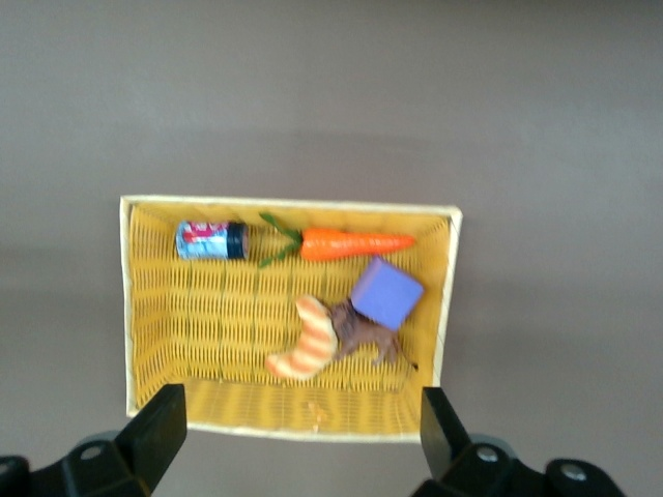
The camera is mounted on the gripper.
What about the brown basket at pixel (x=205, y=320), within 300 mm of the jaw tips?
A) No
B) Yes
A

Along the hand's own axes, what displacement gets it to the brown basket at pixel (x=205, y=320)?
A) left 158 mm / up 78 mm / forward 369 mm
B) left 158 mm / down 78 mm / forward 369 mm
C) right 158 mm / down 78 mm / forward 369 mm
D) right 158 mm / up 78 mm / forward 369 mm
B

